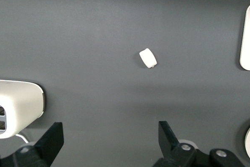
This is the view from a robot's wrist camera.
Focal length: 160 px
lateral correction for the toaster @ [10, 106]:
Left.
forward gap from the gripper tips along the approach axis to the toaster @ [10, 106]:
26 cm.
